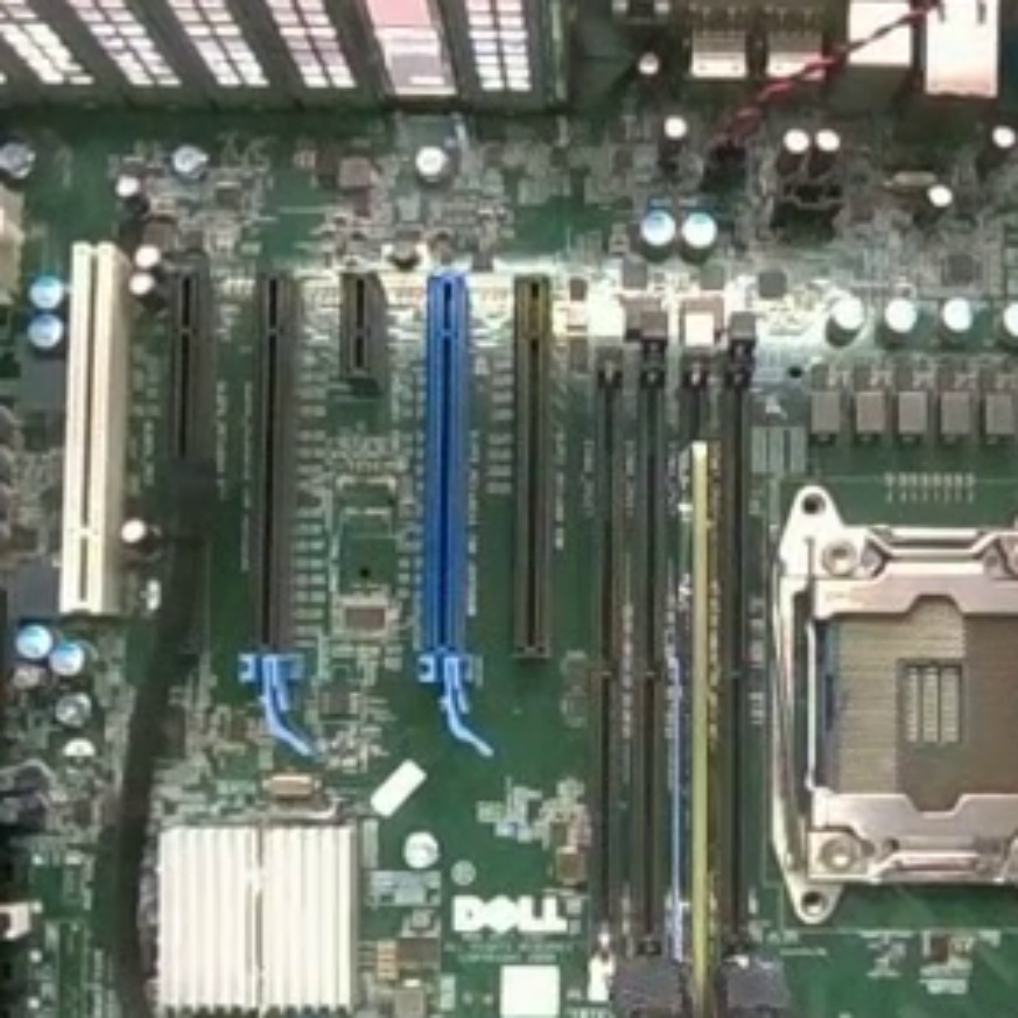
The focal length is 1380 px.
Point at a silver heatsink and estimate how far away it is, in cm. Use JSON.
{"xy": [260, 914], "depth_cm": 31.7}
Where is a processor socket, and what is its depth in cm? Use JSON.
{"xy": [935, 697], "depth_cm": 32.7}
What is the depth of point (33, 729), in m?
0.32
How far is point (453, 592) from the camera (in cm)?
32.2
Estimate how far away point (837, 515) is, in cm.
33.1
